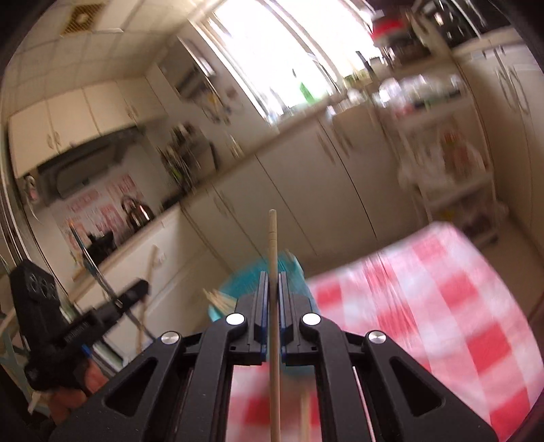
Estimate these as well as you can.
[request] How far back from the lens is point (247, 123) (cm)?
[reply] 148 centimetres
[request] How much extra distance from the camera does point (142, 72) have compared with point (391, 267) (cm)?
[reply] 107 centimetres
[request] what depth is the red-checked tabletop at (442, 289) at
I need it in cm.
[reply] 23 centimetres
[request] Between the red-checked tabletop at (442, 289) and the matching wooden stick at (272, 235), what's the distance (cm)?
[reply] 29 centimetres
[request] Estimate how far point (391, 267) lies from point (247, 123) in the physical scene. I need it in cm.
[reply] 150 centimetres
